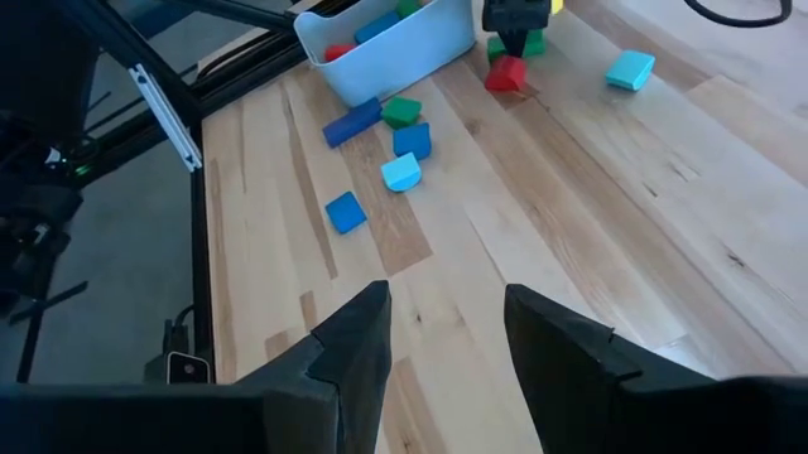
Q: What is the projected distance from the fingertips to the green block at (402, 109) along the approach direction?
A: Around 37.0 cm forward.
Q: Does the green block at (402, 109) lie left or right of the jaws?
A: Left!
